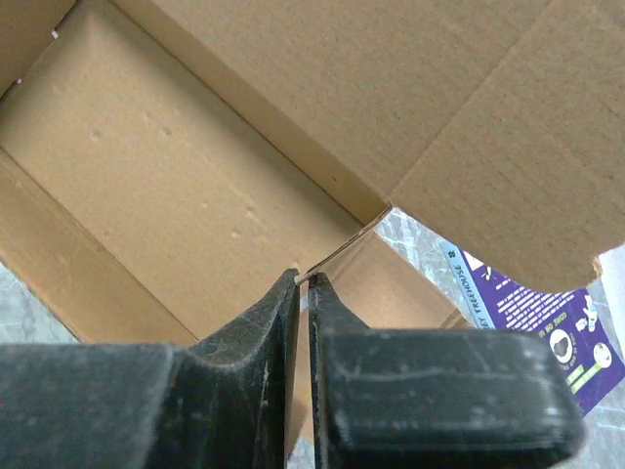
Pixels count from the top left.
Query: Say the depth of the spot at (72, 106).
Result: ~17.9 cm.
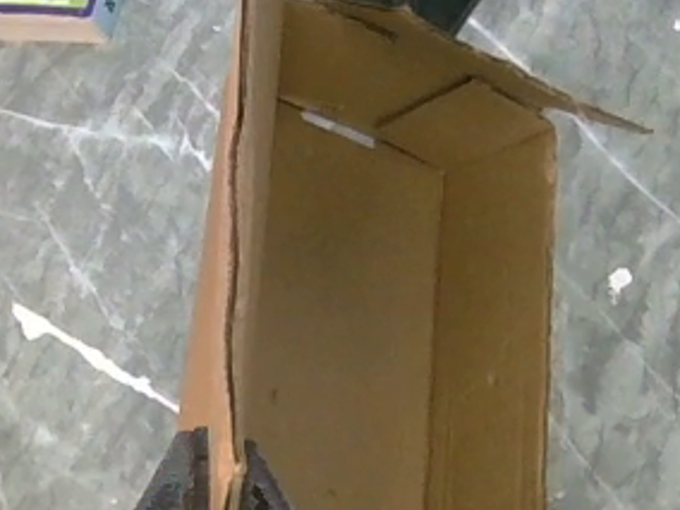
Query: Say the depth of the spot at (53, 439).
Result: ~35.7 cm.
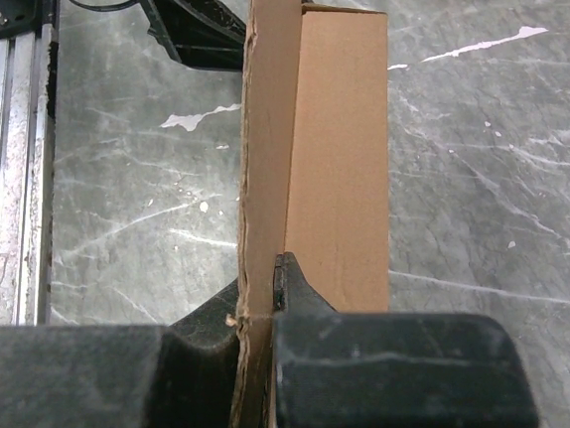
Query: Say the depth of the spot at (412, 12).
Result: ~33.2 cm.
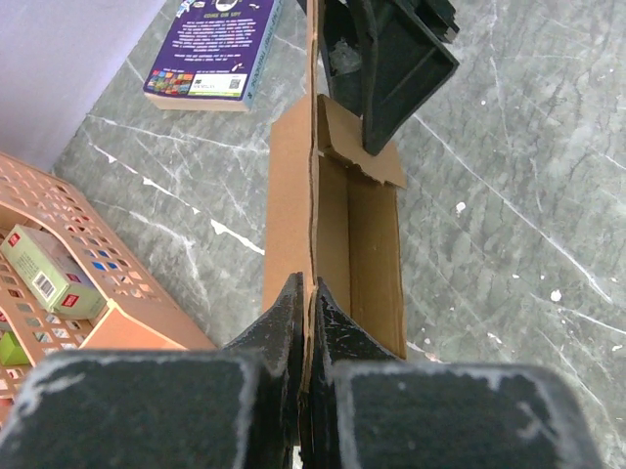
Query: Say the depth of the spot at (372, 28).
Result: ~22.9 cm.
